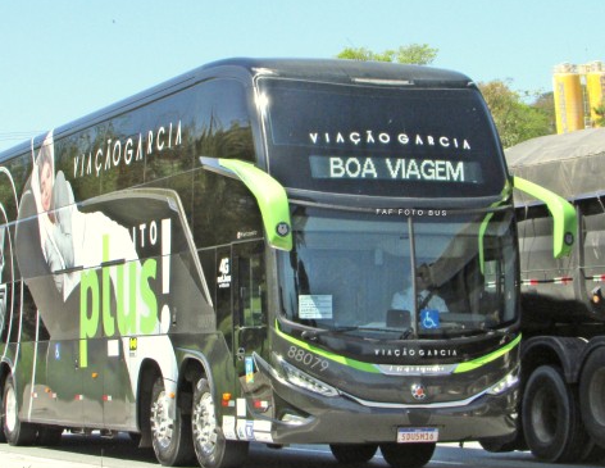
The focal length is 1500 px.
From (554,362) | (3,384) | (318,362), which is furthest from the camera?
(3,384)

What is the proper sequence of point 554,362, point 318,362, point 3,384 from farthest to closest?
point 3,384
point 554,362
point 318,362

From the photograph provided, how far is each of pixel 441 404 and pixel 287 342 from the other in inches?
64.6

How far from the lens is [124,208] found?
17.7 meters

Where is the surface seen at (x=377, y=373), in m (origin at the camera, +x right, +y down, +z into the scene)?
(0.70, 1.31, 14.06)

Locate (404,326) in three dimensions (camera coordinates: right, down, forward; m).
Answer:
(0.96, 0.87, 14.18)

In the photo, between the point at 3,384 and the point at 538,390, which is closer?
the point at 538,390

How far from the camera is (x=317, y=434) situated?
45.7 feet

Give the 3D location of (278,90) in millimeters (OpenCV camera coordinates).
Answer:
(-230, -1395, 14522)

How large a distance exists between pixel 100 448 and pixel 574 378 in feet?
26.3

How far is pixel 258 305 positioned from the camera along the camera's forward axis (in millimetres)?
14330

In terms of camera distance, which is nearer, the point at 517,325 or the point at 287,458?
the point at 517,325

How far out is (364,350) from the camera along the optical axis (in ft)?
46.0

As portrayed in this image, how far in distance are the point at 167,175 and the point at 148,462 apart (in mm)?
3714

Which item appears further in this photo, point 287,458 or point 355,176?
point 287,458

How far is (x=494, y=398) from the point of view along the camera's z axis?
1469 centimetres

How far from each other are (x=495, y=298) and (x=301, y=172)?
7.66 ft

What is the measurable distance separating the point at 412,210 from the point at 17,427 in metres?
9.95

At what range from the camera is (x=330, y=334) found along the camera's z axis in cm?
1396

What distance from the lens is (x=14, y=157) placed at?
22.8 meters

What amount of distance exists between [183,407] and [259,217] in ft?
9.62

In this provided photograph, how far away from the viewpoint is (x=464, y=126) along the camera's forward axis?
15130mm

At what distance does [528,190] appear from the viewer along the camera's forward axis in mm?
15921
